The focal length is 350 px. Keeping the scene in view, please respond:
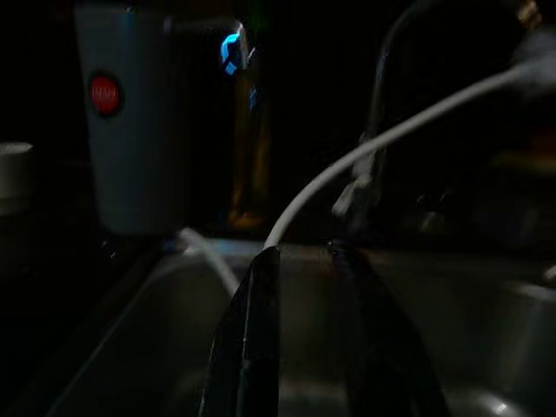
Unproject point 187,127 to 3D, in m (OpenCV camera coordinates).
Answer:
(-0.105, -0.083, 0.403)

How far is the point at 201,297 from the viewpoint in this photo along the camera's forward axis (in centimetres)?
41.0

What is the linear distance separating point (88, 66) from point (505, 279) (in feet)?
1.751

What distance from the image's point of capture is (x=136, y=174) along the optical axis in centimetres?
38.5

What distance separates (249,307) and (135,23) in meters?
0.342

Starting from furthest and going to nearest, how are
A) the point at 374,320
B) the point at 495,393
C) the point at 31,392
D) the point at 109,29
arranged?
the point at 495,393
the point at 109,29
the point at 31,392
the point at 374,320

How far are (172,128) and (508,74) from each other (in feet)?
1.131

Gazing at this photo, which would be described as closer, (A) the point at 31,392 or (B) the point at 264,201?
(A) the point at 31,392

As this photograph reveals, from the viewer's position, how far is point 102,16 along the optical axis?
327 millimetres

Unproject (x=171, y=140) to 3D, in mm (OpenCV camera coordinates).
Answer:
(-119, -66, 390)

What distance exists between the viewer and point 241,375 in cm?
6.1

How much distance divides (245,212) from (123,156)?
6.43 inches

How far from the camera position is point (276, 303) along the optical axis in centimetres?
7.8

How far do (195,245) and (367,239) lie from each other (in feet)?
0.723

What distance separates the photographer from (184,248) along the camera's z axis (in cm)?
42.2

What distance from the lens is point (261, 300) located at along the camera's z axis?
77 mm

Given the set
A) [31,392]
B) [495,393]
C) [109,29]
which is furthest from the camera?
[495,393]

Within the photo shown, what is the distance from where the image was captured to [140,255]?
1.319 ft

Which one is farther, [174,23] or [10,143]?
[10,143]

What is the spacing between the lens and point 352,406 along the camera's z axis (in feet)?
0.215

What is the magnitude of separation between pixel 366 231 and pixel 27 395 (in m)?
0.378

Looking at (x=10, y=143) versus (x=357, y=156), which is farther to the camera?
(x=10, y=143)

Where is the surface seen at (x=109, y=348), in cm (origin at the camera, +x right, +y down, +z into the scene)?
(-14.2, 12.7, 28.9)
